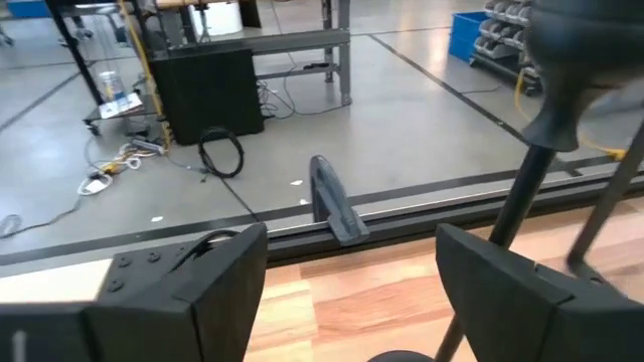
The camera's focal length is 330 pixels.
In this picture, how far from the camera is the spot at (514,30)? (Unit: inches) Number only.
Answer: 108.4
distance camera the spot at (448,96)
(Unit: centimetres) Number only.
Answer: 269.1
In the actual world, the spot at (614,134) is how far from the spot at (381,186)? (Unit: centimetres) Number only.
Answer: 168.1
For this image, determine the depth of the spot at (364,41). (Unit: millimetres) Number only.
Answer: 4058
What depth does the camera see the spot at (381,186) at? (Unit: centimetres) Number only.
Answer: 176.4
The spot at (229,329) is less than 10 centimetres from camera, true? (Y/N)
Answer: Y
